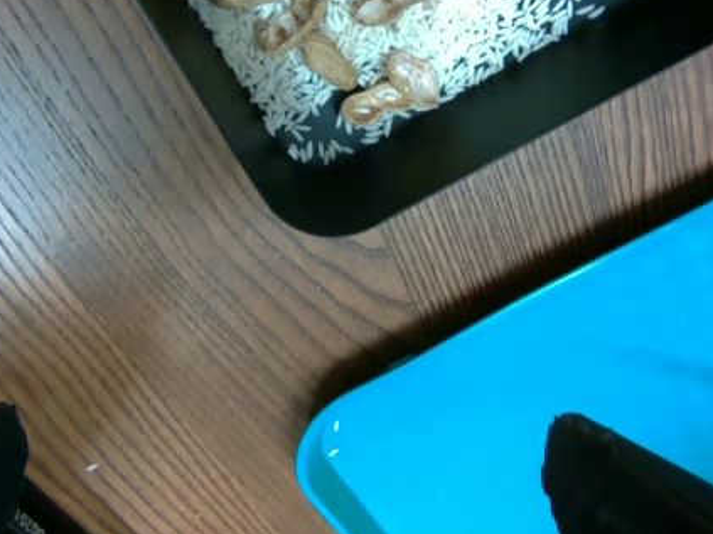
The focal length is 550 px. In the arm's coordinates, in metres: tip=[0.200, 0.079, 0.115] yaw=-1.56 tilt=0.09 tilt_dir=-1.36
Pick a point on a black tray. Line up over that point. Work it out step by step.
Black tray: pixel (683, 4)
Where the gripper would land: (256, 192)
Gap right in the picture: about 0.135 m
Gap up in the picture: about 0.068 m
Picture right, in the arm's axes = (cos(yaw), sin(yaw)) = (cos(-1.56), sin(-1.56)) = (0.011, -1.000)
Picture up, in the arm's axes = (-sin(yaw), cos(yaw)) = (1.000, 0.011)
Move = gap right * picture right + gap up * picture up = 0.135 * (0.011, -1.000) + 0.068 * (1.000, 0.011) = (0.069, -0.134) m
New position = tip + move = (0.200, 0.079) + (0.069, -0.134) = (0.269, -0.055) m
Length of the move = sqrt(0.069^2 + (-0.134)^2) = 0.151 m
Lined up before the move (within 0.02 m)? 0.151 >= 0.02, so no
